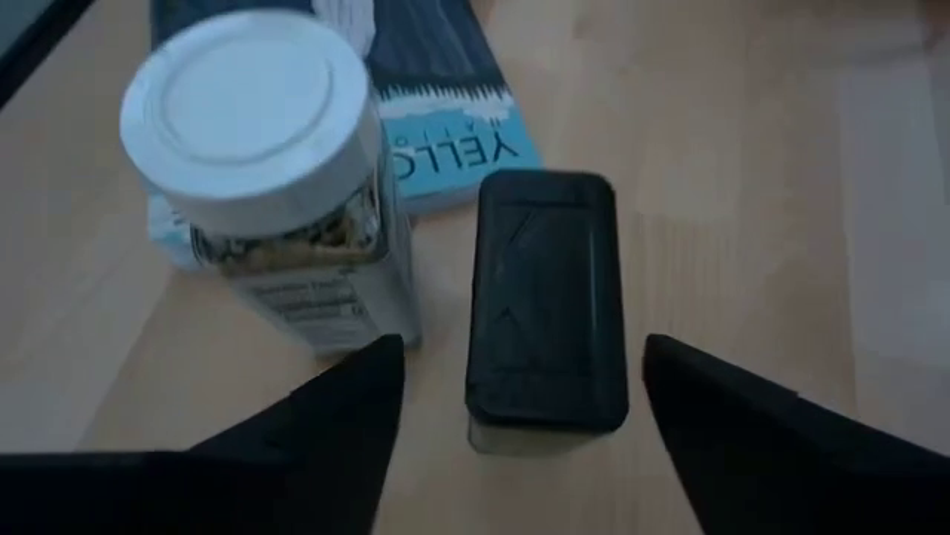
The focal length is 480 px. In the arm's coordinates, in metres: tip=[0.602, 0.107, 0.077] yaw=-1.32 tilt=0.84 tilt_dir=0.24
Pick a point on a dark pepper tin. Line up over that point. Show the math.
Dark pepper tin: at (542, 303)
Where the gripper would land: (526, 350)
Offset right in the image ≈ 0.002 m
Offset up in the image ≈ 0.004 m
Image right, in the arm's axes = (cos(yaw), sin(yaw)) = (cos(-1.32), sin(-1.32)) = (0.248, -0.969)
Image up, in the arm's axes = (-sin(yaw), cos(yaw)) = (0.969, 0.248)
Move = offset right × image right + offset up × image up = 0.002 × (0.248, -0.969) + 0.004 × (0.969, 0.248) = (0.004, -0.001) m
Target = tip + move = (0.602, 0.107) + (0.004, -0.001) = (0.606, 0.106) m
Distance to move = √(0.004² + (-0.001)²) = 0.004 m
Lined up before moving (within 0.02 m)? 0.004 < 0.02, so yes
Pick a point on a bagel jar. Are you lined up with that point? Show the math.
Bagel jar: at (267, 177)
Where the gripper would land: (526, 350)
Offset right in the image ≈ -0.047 m
Offset up in the image ≈ 0.015 m
Image right, in the arm's axes = (cos(yaw), sin(yaw)) = (cos(-1.32), sin(-1.32)) = (0.248, -0.969)
Image up, in the arm's axes = (-sin(yaw), cos(yaw)) = (0.969, 0.248)
Move = offset right × image right + offset up × image up = -0.047 × (0.248, -0.969) + 0.015 × (0.969, 0.248) = (0.003, 0.049) m
Target = tip + move = (0.602, 0.107) + (0.003, 0.049) = (0.605, 0.156) m
Distance to move = √(0.003² + 0.049²) = 0.049 m
Lined up (within 0.02 m)? 0.049 ≥ 0.02, so no
